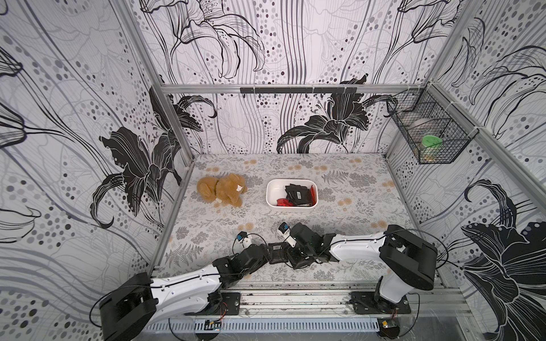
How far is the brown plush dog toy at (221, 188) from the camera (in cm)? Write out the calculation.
Endpoints: (218, 202), (224, 175)
Physical span ≈ 13.3 cm
Span in pixels = √((224 - 218)² + (202 - 175)²) = 28 px
Focal length ≈ 210 px
Distance = focal length · physical span / span in pixels = 210 · 13.3 / 28 = 99.8 cm
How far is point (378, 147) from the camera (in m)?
1.238
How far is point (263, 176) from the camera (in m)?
1.139
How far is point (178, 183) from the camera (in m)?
1.154
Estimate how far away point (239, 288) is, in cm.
80.9
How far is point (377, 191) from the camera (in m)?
1.075
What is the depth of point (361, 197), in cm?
105.3
